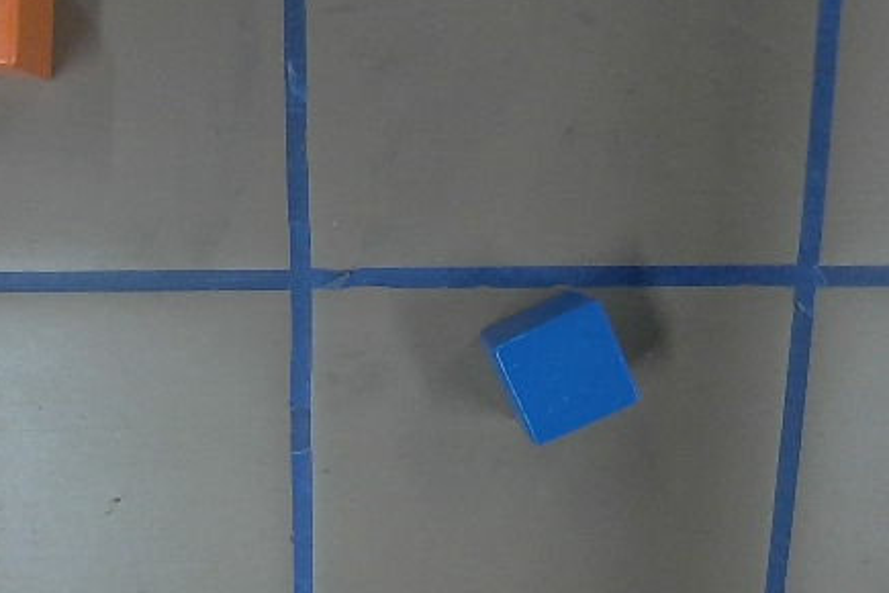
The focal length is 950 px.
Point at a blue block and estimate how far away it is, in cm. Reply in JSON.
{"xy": [558, 360], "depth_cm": 40.8}
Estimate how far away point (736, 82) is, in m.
0.43
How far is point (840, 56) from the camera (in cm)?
42.6
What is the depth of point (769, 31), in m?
0.42
